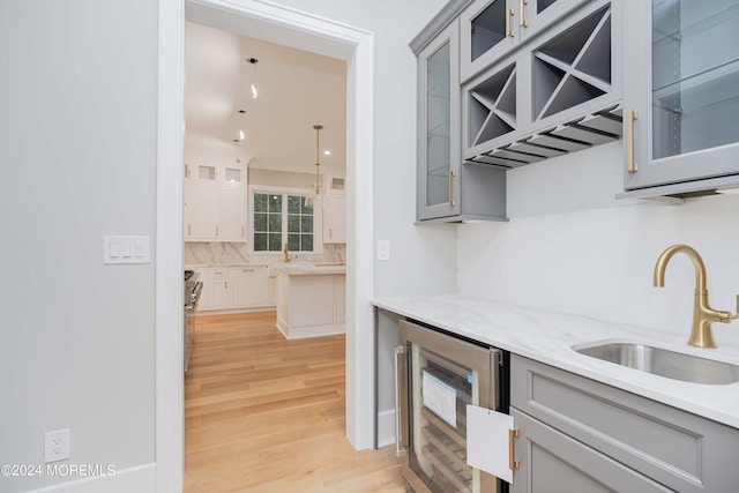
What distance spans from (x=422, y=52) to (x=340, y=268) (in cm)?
288

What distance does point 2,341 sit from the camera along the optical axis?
4.53ft

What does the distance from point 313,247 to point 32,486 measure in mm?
6346

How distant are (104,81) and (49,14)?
304 mm

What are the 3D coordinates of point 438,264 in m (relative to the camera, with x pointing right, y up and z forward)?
(0.45, -0.12, 2.28)

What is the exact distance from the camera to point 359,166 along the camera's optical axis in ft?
6.66

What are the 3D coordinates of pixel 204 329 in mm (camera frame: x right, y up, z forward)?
(-2416, -1221, 5062)

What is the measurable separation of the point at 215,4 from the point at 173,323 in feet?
5.09

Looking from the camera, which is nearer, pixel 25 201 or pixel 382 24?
pixel 25 201

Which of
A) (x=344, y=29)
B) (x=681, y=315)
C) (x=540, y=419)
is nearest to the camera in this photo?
(x=540, y=419)

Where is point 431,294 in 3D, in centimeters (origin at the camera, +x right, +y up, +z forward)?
(40, -32, 224)

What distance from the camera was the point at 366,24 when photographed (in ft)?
6.74

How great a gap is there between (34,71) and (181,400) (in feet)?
5.05

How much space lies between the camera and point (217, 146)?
19.7ft

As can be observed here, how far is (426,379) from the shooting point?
5.03 feet

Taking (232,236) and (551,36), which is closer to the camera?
(551,36)

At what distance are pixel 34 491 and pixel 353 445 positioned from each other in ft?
4.71

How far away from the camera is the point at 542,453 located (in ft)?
3.29

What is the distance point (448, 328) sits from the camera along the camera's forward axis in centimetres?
135

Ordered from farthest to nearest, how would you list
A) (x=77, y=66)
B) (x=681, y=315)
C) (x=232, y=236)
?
(x=232, y=236), (x=77, y=66), (x=681, y=315)

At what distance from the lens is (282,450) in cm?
199

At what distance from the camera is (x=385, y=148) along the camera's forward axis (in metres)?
2.12

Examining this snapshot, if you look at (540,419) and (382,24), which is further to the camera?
(382,24)
